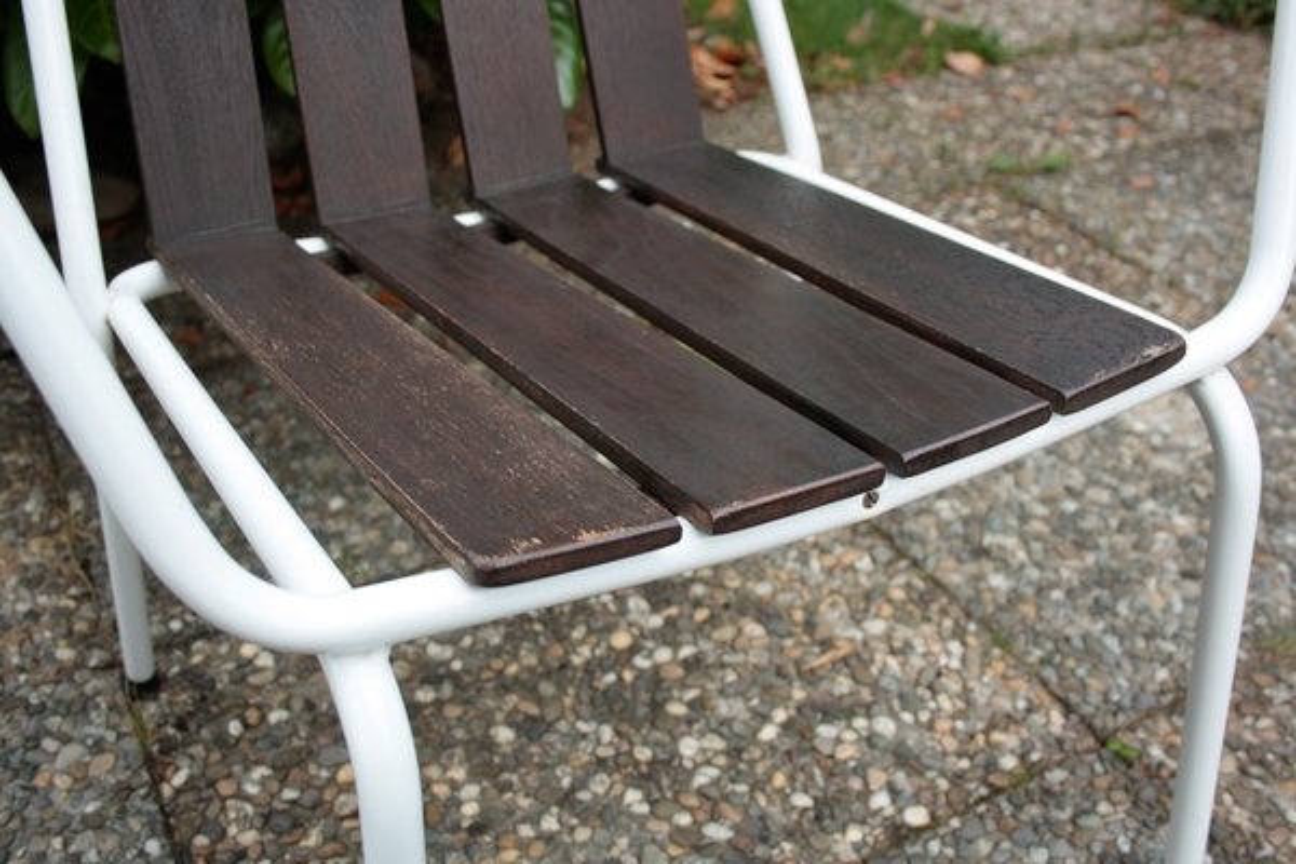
### How much is the width of the chair leg seen at (128, 599)? Answer in m.
0.02 meters

### Quick check: how far is the white painted steel tube seen at (700, 549) from the wooden seat slat seen at (776, 327)?
a) 0.37 meters
b) 0.19 meters
c) 0.09 meters
b)

### Depth to the chair leg seen at (128, 599), please.
a) 1.43 meters
b) 2.92 meters
a)

